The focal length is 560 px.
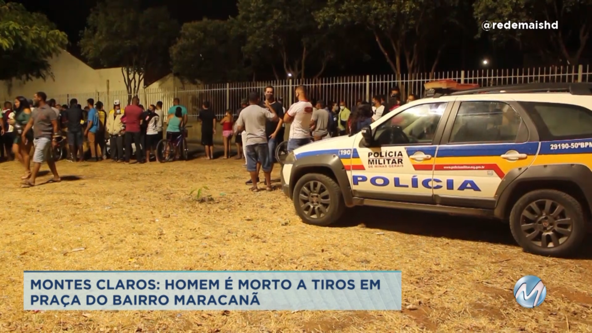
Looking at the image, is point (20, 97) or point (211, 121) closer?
point (20, 97)

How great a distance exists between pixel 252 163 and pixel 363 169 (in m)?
2.98

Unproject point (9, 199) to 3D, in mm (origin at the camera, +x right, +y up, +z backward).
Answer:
(-4561, -529, -8891)

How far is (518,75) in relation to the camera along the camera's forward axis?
1305 centimetres

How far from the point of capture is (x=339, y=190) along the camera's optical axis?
6.78 m

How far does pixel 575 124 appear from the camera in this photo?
5414mm

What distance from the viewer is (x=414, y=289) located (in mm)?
4773

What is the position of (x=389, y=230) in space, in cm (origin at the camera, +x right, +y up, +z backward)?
(113, -78, -677)

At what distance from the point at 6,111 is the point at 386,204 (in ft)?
41.8

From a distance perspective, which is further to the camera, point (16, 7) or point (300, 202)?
point (16, 7)

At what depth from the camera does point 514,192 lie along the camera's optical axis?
5641 mm

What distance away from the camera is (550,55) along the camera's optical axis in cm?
2023

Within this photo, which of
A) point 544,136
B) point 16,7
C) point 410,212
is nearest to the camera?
point 544,136

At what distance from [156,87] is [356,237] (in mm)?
20439

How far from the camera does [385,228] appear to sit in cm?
689

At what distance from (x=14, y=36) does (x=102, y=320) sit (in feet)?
39.0

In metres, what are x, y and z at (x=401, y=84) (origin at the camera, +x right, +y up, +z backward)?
(2.88, 2.23, -15.25)

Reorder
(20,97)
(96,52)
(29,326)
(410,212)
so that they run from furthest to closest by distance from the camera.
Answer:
(96,52) > (20,97) > (410,212) > (29,326)

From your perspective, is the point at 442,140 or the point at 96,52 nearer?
the point at 442,140

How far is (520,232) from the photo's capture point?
18.5 ft

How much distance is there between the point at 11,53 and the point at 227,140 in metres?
9.71

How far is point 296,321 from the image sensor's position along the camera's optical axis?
4.16 metres

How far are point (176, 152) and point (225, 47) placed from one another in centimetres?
1139
